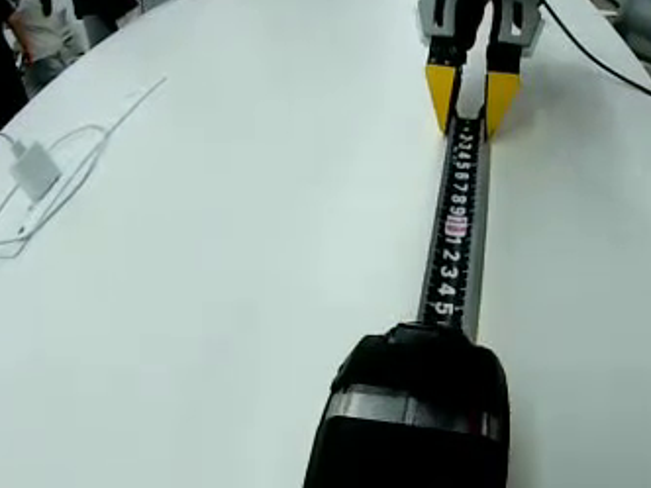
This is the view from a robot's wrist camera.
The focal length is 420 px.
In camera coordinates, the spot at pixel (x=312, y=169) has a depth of 28.3 centimeters.
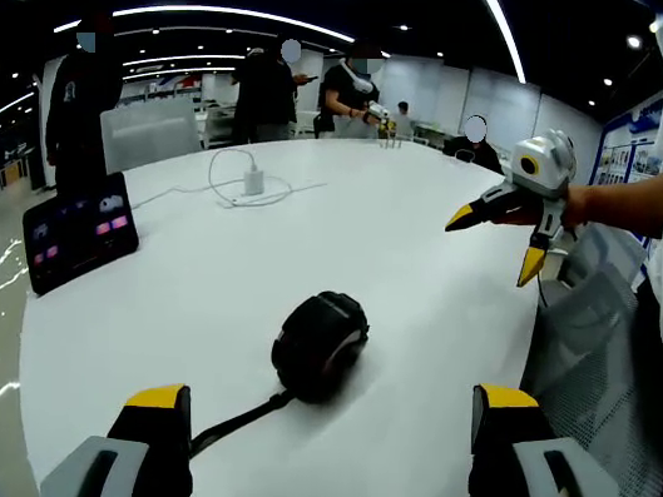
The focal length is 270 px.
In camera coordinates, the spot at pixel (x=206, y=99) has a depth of 507.0 centimeters.
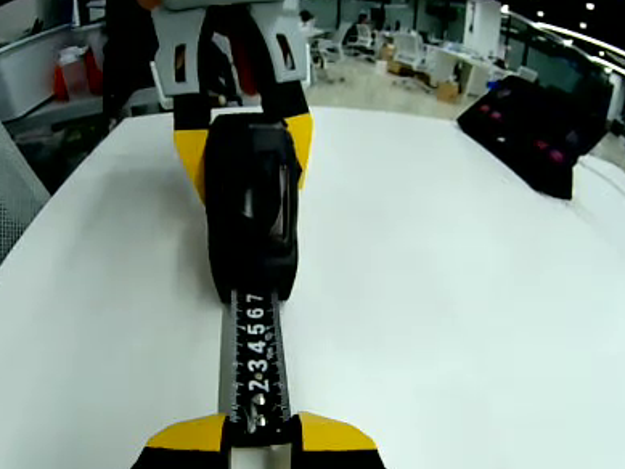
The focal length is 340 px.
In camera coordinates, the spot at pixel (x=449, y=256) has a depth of 23.1 centimeters.
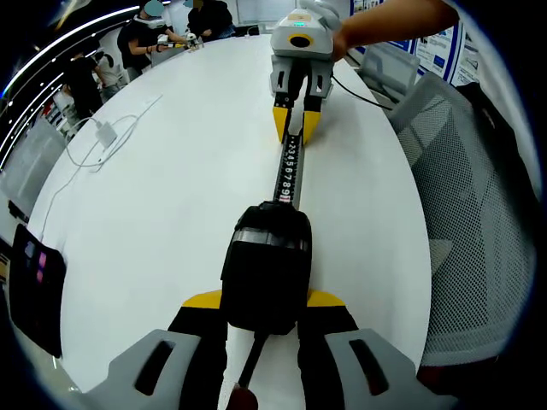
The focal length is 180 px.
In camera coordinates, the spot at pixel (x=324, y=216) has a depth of 18.8 centimeters.
